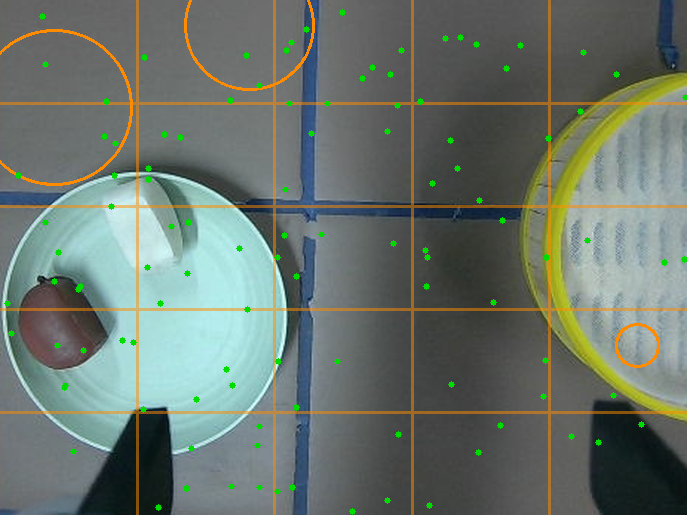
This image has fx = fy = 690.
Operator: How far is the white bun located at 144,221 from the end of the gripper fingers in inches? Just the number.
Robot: 13.3
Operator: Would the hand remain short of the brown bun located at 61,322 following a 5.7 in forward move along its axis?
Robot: Yes.
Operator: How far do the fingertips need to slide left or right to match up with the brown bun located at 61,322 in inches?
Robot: 7.5 to the left
